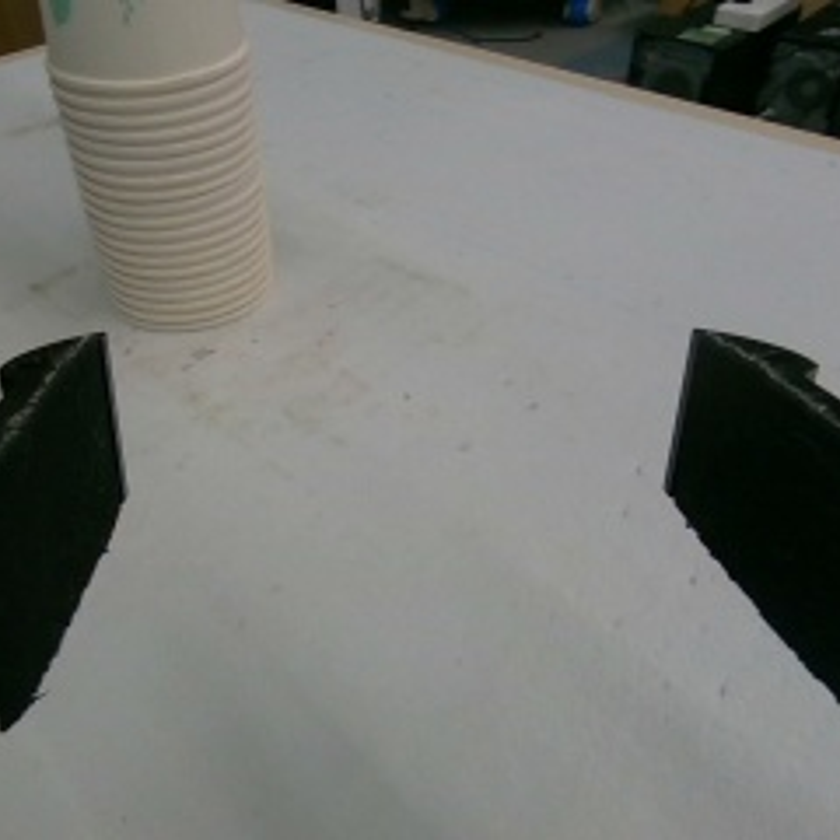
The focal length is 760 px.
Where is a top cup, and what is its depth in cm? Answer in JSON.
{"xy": [131, 43], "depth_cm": 23.7}
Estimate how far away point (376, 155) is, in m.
0.426
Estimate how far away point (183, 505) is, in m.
0.241
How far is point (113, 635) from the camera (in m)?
0.208
